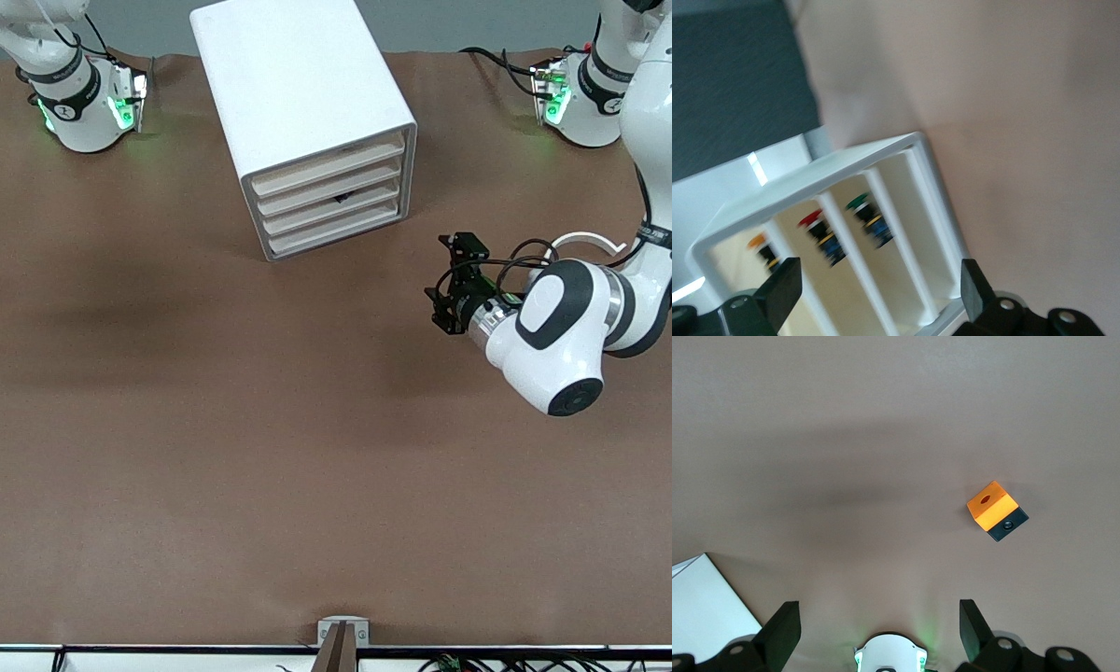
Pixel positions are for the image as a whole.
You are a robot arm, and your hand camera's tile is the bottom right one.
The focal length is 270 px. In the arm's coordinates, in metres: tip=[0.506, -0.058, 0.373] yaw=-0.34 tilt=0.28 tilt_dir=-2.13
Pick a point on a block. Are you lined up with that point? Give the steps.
Block: pixel (995, 510)
Where the gripper would land: (901, 461)
Error right in the picture ≈ 0.164 m
Error up in the picture ≈ -0.069 m
Picture right, in the arm's axes = (cos(yaw), sin(yaw)) = (cos(-0.34), sin(-0.34)) = (0.943, -0.333)
Picture up, in the arm's axes = (-sin(yaw), cos(yaw)) = (0.333, 0.943)
Move = error right × picture right + error up × picture up = 0.164 × (0.943, -0.333) + (-0.069) × (0.333, 0.943) = (0.132, -0.120) m
New position = tip + move = (0.506, -0.058) + (0.132, -0.120) = (0.638, -0.178) m
Length of the move = √(0.132² + (-0.120)²) = 0.178 m
Lined up (within 0.02 m)? 0.178 ≥ 0.02, so no
